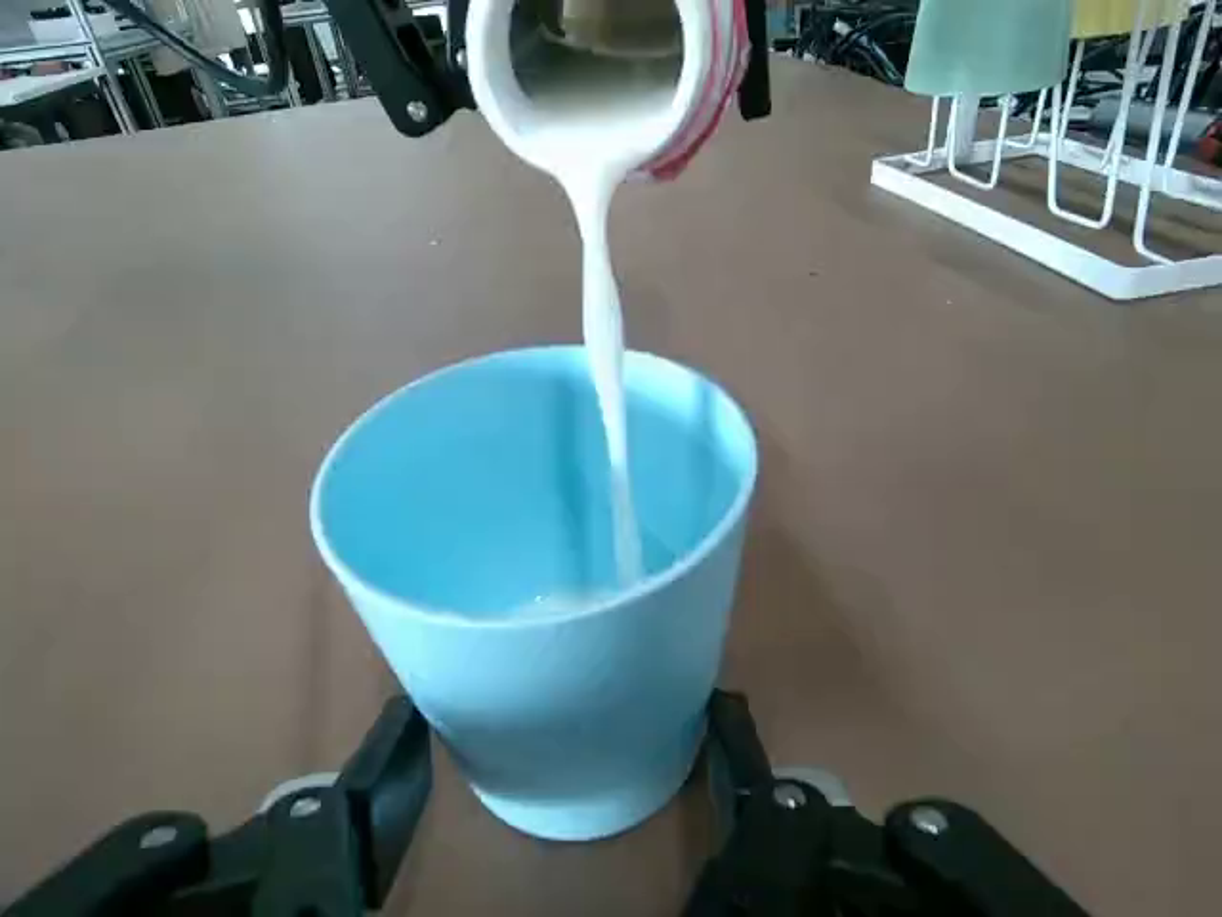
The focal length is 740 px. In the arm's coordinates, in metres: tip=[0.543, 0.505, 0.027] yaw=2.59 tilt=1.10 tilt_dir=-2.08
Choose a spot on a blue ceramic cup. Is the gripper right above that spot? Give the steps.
Blue ceramic cup: at (541, 574)
Spot straight below the gripper: (585, 783)
Gap right in the image ≈ -0.008 m
Gap up in the image ≈ 0.035 m
Image right, in the arm's axes = (cos(yaw), sin(yaw)) = (cos(2.59), sin(2.59)) = (-0.852, 0.524)
Image up, in the arm's axes = (-sin(yaw), cos(yaw)) = (-0.524, -0.852)
Move = gap right · image right + gap up · image up = -0.008 · (-0.852, 0.524) + 0.035 · (-0.524, -0.852) = (-0.012, -0.034) m
Target = tip + move = (0.543, 0.505) + (-0.012, -0.034) = (0.531, 0.471) m
Length of the move = √((-0.012)² + (-0.034)²) = 0.036 m
Lined up (within 0.02 m)? 0.036 ≥ 0.02, so no
